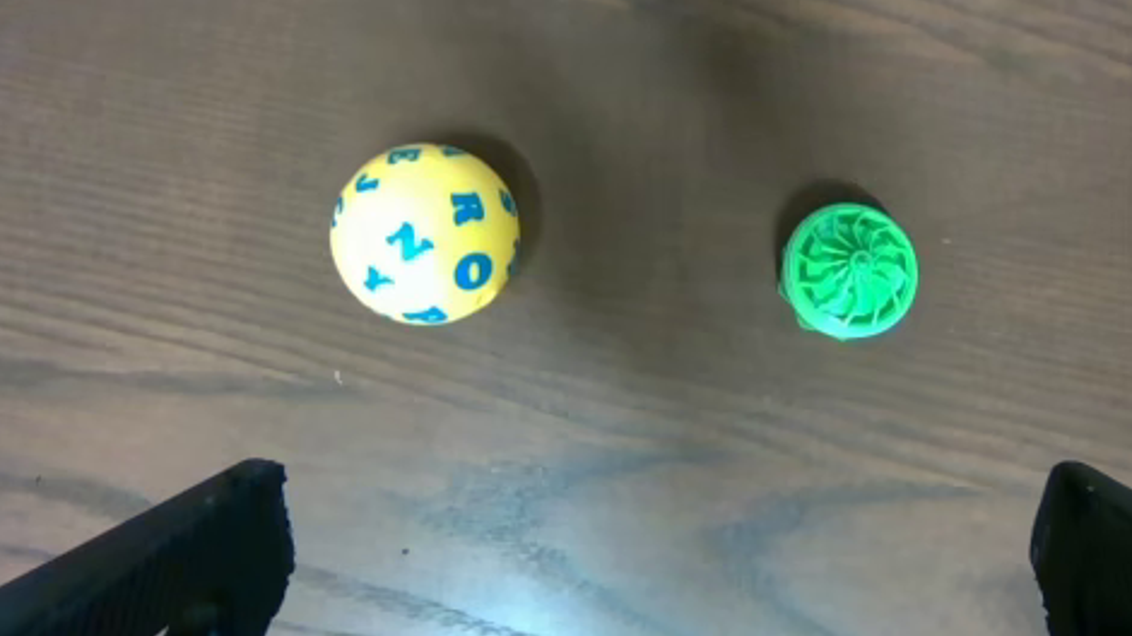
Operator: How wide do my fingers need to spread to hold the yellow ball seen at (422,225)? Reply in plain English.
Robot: About 2.5 inches.
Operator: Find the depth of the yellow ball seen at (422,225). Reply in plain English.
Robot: Somewhere near 10.1 inches.
